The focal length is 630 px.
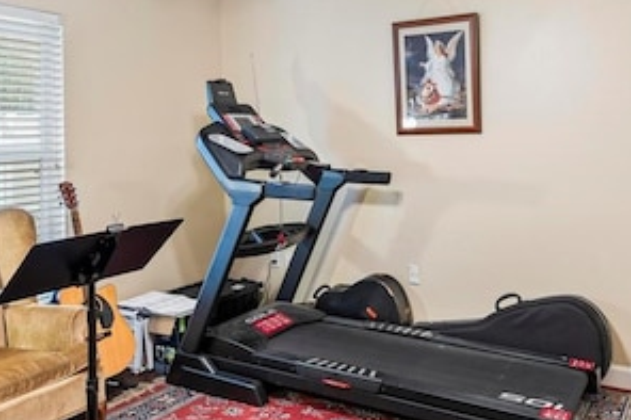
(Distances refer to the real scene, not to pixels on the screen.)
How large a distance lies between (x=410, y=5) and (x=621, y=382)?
95.8 inches

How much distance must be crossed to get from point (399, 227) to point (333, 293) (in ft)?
1.89

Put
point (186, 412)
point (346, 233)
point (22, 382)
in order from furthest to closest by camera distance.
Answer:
point (346, 233) → point (186, 412) → point (22, 382)

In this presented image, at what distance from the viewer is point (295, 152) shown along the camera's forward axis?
3.52 meters

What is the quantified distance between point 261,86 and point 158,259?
137cm

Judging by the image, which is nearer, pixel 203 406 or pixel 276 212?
pixel 203 406

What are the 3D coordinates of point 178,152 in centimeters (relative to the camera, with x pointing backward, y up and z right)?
(-441, 41, -93)

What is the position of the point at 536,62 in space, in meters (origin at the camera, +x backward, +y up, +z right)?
(-3.38, 0.83, 1.25)

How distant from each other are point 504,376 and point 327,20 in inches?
97.5

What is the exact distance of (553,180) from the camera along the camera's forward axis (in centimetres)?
342

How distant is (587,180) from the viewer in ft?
10.9

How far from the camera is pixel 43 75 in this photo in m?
3.59

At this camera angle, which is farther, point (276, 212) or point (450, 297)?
point (276, 212)

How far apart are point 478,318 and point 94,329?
231 centimetres

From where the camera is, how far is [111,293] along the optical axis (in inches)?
139

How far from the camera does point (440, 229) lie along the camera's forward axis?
12.6 ft

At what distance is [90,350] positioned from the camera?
6.81 feet

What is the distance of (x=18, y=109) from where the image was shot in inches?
138

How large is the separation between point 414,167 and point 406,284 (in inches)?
28.9

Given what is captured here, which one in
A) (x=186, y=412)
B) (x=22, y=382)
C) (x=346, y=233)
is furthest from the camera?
(x=346, y=233)

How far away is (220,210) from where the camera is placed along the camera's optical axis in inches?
190

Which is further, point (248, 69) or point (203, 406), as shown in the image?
point (248, 69)

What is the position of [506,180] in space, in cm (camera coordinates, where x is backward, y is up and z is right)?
(-358, 18, 111)
